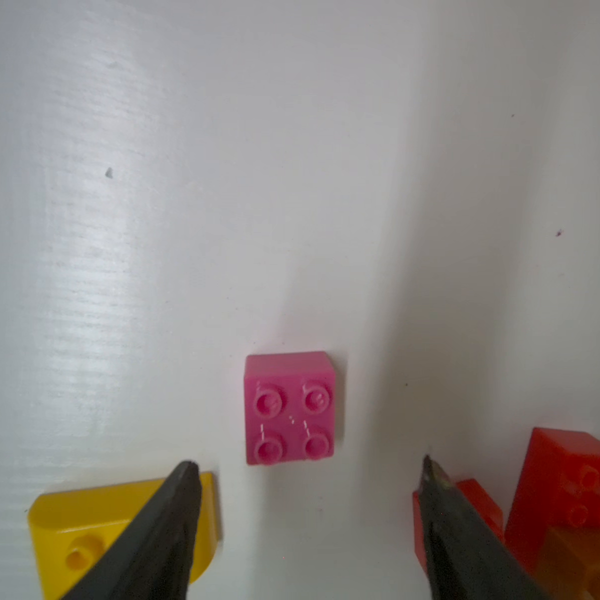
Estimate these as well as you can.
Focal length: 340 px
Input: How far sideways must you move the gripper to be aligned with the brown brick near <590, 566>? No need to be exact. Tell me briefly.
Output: Just about 108 mm to the right.
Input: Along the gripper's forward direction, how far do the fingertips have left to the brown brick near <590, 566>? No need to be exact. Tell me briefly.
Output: Approximately 10 mm.
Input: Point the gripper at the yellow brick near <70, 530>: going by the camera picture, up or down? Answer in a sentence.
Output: It has to go down to point at the yellow brick near <70, 530>.
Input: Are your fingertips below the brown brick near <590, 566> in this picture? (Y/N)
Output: N.
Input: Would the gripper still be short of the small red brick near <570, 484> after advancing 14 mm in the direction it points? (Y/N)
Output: Y
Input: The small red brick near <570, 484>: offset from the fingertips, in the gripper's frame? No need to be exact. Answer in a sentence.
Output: In gripper coordinates, the offset from the fingertips to the small red brick near <570, 484> is 110 mm to the right, 40 mm down and 31 mm forward.
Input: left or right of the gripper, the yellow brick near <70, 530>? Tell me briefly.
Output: Left, no doubt.
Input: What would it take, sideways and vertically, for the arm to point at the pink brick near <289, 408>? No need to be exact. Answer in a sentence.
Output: 6 mm to the left and 7 mm up should do it.
